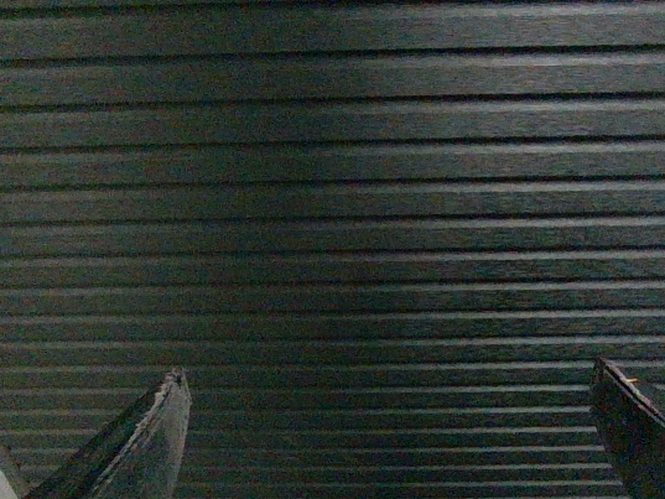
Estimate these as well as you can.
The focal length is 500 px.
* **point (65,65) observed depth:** 26.1 centimeters
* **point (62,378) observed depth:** 35.3 centimeters
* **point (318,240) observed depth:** 29.6 centimeters
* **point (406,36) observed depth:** 24.5 centimeters
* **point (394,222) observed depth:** 29.0 centimeters
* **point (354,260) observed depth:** 30.2 centimeters
